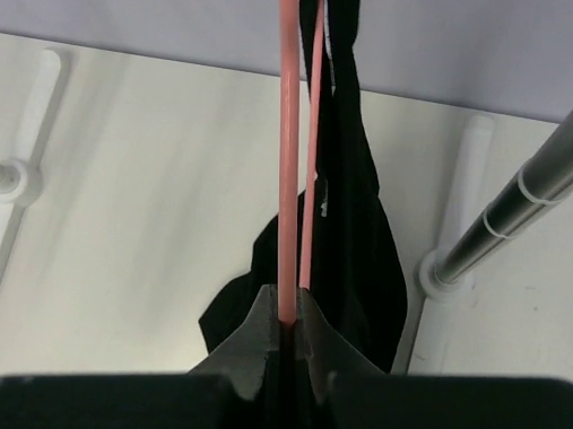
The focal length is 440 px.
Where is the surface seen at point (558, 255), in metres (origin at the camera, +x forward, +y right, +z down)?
(0.468, 0.294, 0.045)

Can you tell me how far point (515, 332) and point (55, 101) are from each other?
627 mm

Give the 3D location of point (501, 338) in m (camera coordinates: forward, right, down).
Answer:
(0.455, 0.226, 0.130)

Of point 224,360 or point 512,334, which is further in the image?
point 512,334

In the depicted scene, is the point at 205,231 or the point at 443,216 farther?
the point at 205,231

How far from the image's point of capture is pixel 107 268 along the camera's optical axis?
53.3 centimetres

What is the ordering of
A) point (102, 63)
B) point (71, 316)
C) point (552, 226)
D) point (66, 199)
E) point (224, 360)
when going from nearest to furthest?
point (224, 360) < point (552, 226) < point (71, 316) < point (66, 199) < point (102, 63)

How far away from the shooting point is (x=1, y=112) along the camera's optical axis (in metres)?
0.607

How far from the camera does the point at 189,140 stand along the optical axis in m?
0.560

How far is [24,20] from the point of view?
583mm

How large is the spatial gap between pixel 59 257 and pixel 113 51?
0.284m

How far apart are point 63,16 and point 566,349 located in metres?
0.687

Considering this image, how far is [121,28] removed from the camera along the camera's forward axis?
1.789 ft

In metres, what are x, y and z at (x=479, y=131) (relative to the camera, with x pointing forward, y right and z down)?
(0.490, 0.214, -0.092)

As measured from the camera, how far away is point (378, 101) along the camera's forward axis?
0.540 meters

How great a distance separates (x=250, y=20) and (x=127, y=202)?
25.9 cm

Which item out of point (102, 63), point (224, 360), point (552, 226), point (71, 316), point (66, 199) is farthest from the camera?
point (102, 63)

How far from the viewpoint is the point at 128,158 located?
56.5 centimetres

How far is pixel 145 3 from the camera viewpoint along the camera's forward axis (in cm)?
48.4

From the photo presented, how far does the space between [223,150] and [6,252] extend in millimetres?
297

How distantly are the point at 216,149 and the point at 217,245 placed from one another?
0.121 meters

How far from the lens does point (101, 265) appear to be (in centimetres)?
53.5
